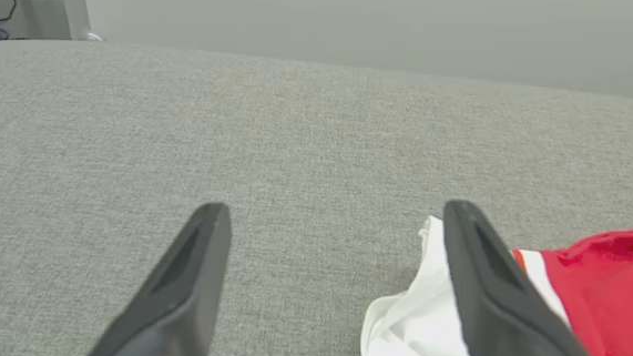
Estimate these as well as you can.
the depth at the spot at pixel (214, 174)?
About 11.4 in from the camera.

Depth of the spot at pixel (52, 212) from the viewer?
Depth: 10.3 in.

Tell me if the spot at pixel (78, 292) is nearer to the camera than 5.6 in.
No

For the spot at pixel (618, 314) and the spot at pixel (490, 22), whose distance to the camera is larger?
I think the spot at pixel (490, 22).

